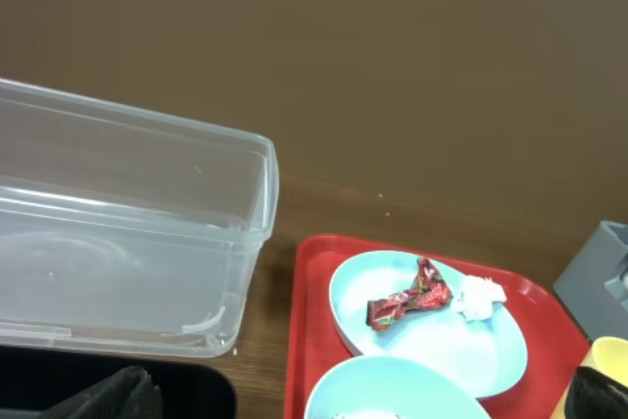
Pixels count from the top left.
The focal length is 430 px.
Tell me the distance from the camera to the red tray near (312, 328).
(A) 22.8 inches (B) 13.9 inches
B
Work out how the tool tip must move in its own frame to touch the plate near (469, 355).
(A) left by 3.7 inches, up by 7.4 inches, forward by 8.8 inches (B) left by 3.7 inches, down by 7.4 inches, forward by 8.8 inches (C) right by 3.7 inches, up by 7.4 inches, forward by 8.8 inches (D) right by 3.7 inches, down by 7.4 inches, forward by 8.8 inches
D
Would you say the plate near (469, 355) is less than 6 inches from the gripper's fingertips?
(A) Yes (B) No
B
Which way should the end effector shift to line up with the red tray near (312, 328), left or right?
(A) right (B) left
B
